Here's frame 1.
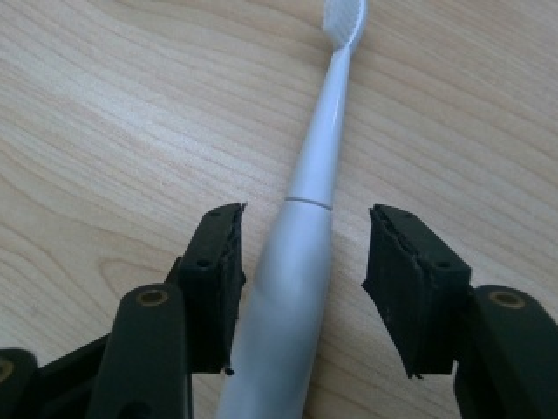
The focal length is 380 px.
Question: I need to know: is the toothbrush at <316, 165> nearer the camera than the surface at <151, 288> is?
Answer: No.

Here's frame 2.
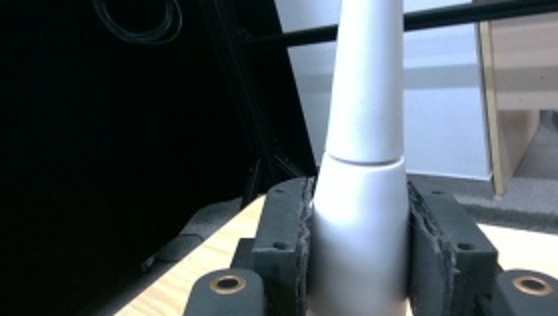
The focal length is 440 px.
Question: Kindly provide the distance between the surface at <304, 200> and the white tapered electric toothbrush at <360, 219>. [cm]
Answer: 1.5 cm.

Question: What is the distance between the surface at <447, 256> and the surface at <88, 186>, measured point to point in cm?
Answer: 99.3 cm.

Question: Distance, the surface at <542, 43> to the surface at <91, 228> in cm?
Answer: 122.4 cm.

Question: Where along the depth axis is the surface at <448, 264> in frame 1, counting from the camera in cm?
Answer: 7.1 cm.

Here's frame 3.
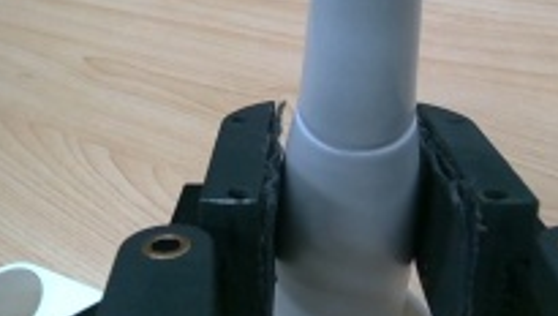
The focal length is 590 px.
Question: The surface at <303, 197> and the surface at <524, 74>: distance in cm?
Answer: 22.9 cm.

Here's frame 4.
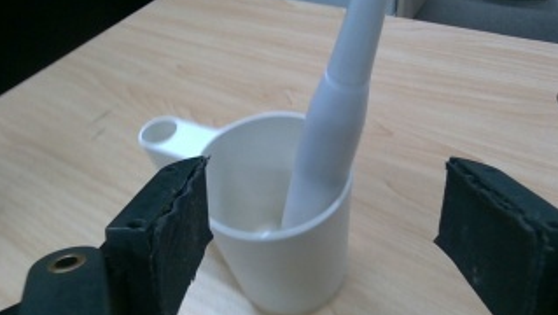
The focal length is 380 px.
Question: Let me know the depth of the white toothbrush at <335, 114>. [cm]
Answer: 13.8 cm.

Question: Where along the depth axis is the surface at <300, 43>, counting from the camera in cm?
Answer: 43.1 cm.

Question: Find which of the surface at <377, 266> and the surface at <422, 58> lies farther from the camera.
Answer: The surface at <422, 58>.

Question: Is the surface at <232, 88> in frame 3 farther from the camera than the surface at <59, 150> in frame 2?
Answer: No.

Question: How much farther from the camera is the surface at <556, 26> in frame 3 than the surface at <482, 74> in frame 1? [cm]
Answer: 15.0 cm.

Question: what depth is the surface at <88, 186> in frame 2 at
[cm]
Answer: 96.6 cm.

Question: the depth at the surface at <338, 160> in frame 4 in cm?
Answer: 15.0 cm.

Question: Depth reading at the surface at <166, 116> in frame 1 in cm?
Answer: 14.1 cm.

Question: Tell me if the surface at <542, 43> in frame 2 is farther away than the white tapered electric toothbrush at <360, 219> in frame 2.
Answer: Yes.

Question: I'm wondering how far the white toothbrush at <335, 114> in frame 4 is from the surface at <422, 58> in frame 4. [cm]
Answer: 28.4 cm.

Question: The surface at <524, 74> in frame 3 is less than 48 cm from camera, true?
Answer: Yes.

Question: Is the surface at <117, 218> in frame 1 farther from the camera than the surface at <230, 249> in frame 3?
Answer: Yes.

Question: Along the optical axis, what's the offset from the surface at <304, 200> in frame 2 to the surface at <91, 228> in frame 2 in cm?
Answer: 87.5 cm.

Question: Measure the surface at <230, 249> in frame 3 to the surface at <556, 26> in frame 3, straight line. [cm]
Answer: 27.8 cm.

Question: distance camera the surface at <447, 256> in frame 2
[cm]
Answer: 7.3 cm.

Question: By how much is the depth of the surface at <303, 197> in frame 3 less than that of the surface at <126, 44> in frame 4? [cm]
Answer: 39.2 cm.

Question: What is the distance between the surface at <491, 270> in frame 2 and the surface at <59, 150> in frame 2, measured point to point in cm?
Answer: 97.4 cm.

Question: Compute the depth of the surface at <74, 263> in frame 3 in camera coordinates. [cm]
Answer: 26.5 cm.

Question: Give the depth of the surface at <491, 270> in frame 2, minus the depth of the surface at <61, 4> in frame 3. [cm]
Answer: -34.3 cm.

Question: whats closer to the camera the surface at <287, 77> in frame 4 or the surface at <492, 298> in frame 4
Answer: The surface at <492, 298> in frame 4.

